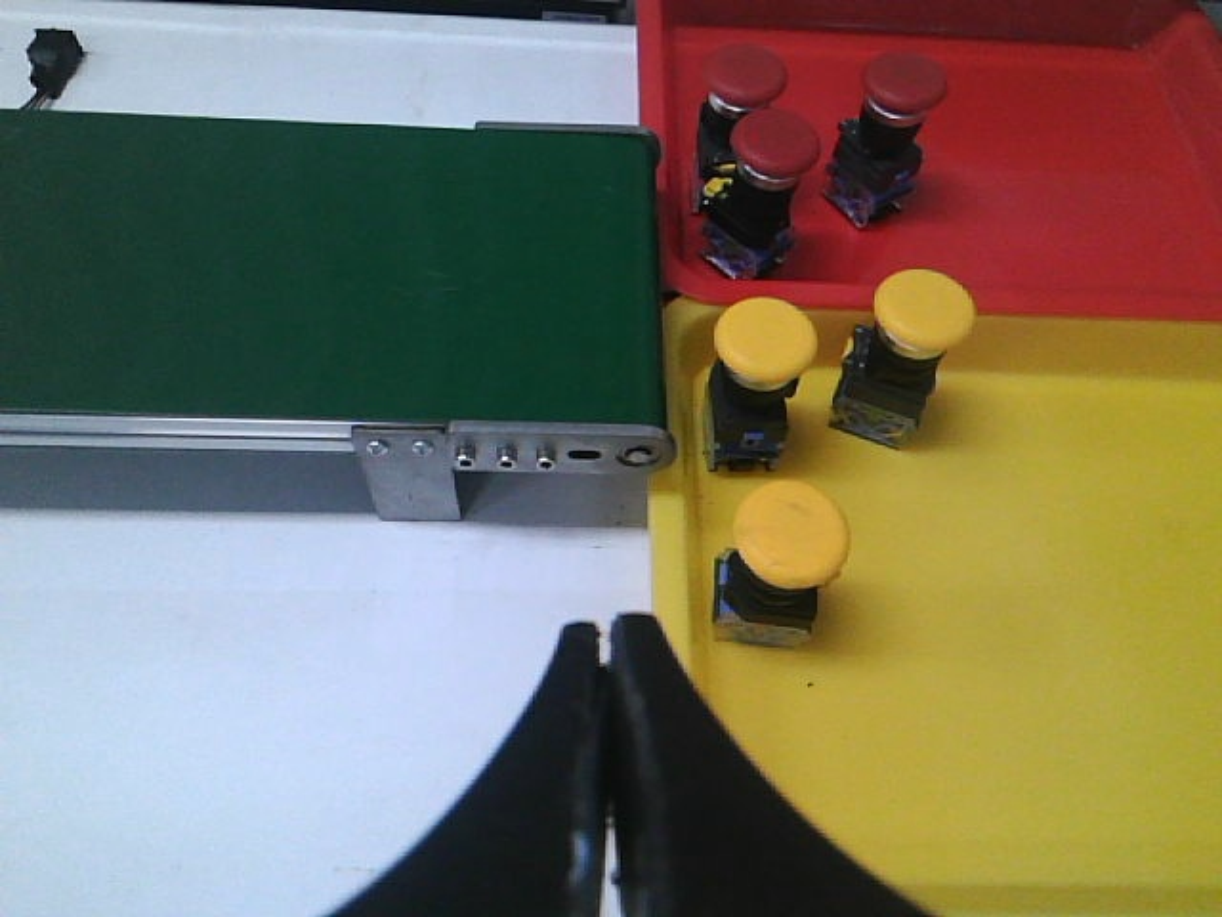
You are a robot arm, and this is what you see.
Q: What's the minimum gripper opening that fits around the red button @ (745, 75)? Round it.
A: 0.04 meters.
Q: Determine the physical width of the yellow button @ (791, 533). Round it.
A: 0.04 meters.
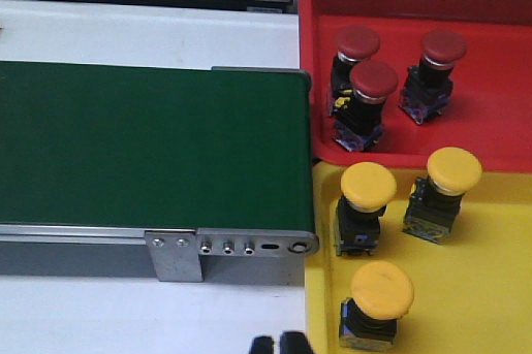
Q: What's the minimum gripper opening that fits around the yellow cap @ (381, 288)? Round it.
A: 0.04 meters.
